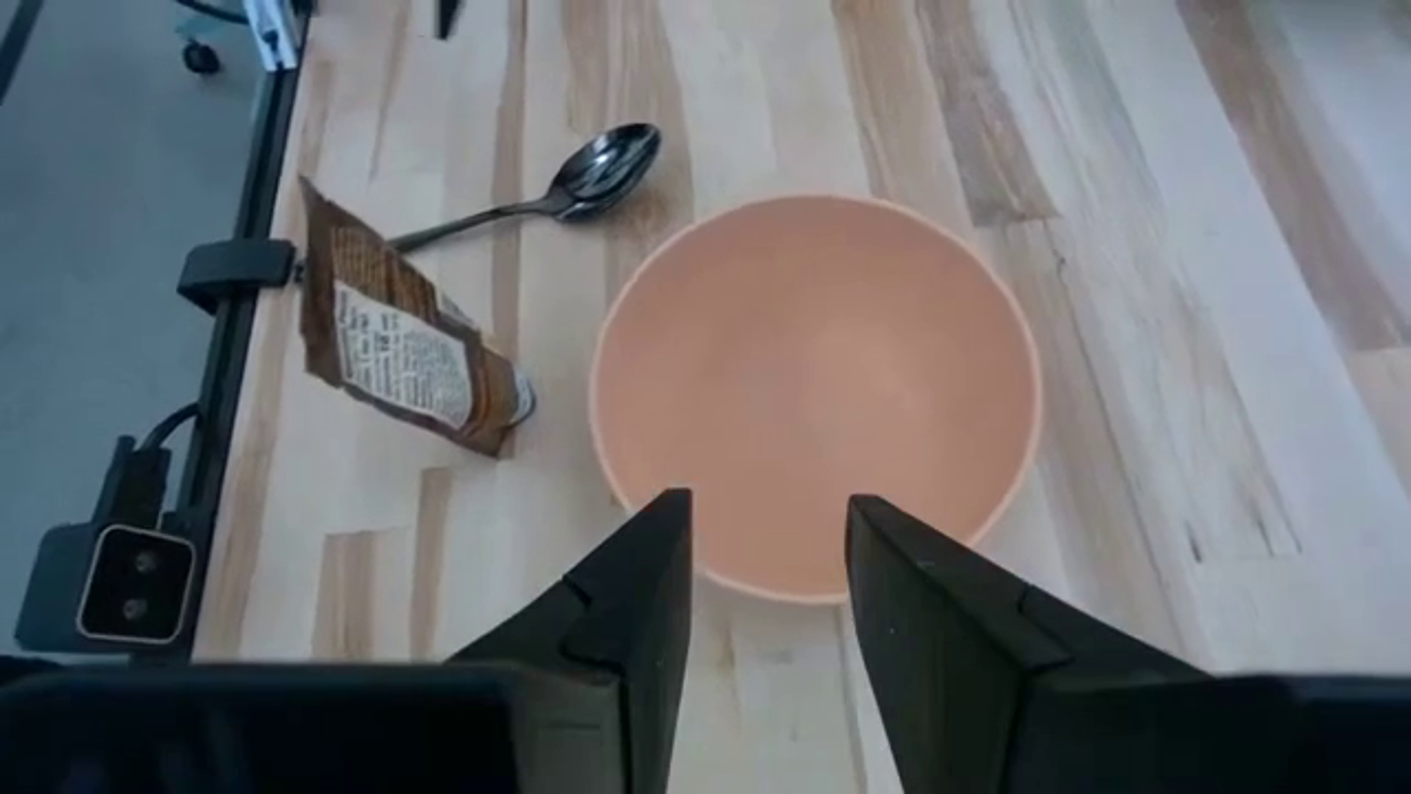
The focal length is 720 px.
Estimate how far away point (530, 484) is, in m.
0.316
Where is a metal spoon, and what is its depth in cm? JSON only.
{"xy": [552, 197], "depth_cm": 36.2}
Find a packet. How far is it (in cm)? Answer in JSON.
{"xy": [408, 351], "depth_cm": 25.8}
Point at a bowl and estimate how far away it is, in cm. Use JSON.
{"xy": [816, 387], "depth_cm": 30.2}
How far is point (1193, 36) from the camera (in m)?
0.365
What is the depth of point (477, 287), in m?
0.359
